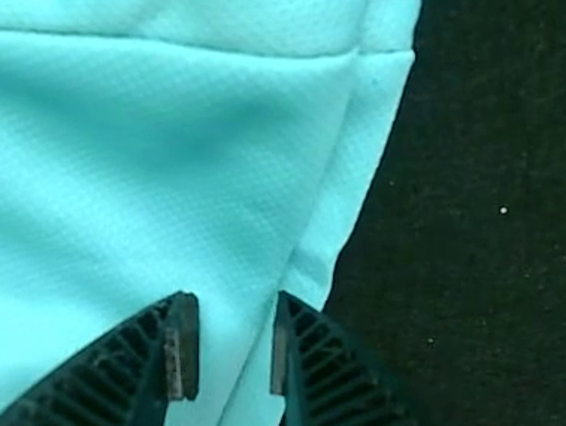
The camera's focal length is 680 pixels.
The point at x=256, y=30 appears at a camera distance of 11.3 centimetres.
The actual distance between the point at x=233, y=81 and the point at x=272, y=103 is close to 0.8 centimetres.
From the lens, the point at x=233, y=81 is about 11.7 centimetres away.
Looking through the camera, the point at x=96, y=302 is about 13.6 centimetres away.
